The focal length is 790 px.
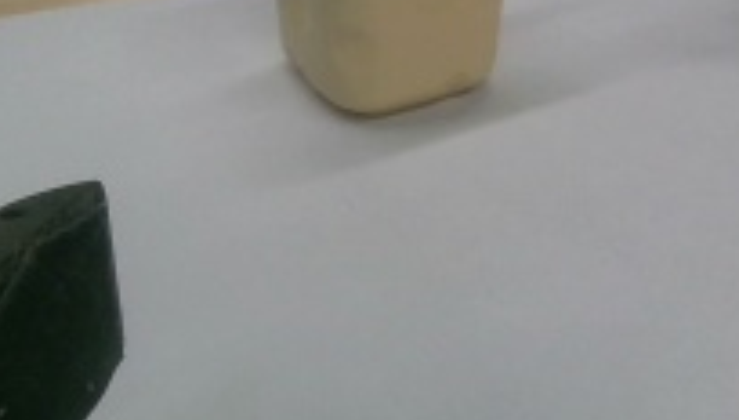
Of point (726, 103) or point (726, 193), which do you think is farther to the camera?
point (726, 103)

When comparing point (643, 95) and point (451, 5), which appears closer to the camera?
point (451, 5)

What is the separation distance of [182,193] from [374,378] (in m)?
0.113

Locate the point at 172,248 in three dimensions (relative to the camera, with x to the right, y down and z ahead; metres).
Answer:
(-0.066, 0.012, 0.269)

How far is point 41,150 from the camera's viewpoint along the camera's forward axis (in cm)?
31.8

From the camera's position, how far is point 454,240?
26.9cm

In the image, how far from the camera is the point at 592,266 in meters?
0.258

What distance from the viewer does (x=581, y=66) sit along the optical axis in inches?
14.53

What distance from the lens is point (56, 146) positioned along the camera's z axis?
0.320m

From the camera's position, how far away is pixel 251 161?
1.016 feet

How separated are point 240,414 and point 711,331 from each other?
0.456 ft

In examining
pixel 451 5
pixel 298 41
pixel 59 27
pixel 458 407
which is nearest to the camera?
pixel 458 407

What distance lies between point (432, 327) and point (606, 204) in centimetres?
9.0

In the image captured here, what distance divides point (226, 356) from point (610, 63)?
23.9 cm

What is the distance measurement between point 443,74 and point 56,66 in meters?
0.186

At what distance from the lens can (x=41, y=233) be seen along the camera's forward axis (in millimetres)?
78

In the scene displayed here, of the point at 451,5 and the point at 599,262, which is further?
the point at 451,5

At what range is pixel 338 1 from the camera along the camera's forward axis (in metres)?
0.297

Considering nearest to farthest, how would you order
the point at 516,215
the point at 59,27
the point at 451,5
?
1. the point at 516,215
2. the point at 451,5
3. the point at 59,27

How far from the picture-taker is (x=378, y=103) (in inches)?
12.70

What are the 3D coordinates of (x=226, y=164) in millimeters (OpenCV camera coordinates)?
(-55, -18, 309)

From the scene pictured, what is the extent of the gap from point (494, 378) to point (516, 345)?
0.047 feet

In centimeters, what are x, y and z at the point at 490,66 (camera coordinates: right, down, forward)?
(5.4, -6.3, 34.3)
